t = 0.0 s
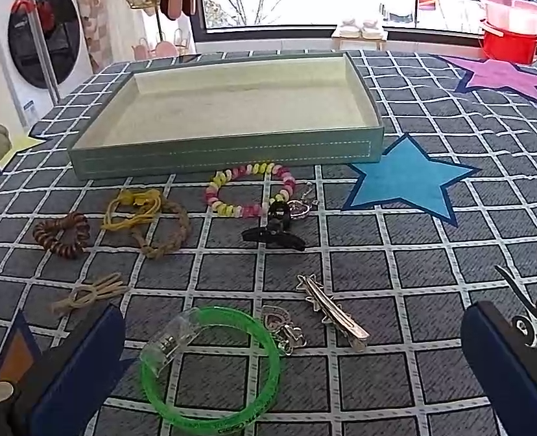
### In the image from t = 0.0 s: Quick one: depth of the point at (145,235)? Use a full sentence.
Seen from the camera, the point at (145,235) lies at a depth of 0.294m.

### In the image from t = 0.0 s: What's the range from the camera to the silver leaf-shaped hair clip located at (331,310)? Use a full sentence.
The silver leaf-shaped hair clip located at (331,310) lies at roughly 0.222m from the camera.

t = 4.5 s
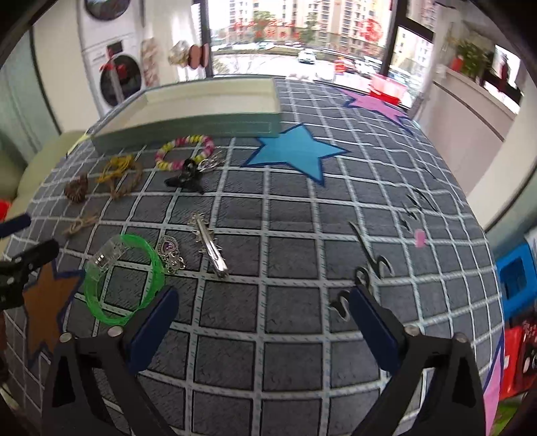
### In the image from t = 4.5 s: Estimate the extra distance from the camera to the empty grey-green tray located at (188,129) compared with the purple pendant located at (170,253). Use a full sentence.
The empty grey-green tray located at (188,129) sits deeper in the scene than the purple pendant located at (170,253), by 0.078m.

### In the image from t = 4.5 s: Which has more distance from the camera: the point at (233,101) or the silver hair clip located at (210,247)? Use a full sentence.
Of the pair the silver hair clip located at (210,247) and the point at (233,101), the one farther out is the point at (233,101).

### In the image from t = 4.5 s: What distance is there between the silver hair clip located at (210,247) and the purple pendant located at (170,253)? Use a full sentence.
The estimated distance from the purple pendant located at (170,253) to the silver hair clip located at (210,247) is 0.035m.

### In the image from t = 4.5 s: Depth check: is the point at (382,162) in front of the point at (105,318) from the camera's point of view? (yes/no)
No

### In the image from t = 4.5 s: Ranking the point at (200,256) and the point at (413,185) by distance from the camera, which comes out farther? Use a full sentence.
Between the point at (200,256) and the point at (413,185), the more distant from the lens is the point at (413,185).

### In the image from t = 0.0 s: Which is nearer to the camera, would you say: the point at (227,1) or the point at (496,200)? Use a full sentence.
Out of the point at (227,1) and the point at (496,200), closest to the camera is the point at (496,200).

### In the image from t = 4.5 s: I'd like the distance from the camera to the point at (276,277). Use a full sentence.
The range from the camera to the point at (276,277) is 0.143m.

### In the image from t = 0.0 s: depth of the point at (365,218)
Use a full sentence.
The distance between the lens and the point at (365,218) is 0.291m.

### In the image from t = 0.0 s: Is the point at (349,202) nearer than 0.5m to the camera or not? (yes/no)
Yes

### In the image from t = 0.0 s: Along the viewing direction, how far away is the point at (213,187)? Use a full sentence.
The point at (213,187) lies at roughly 0.322m from the camera.

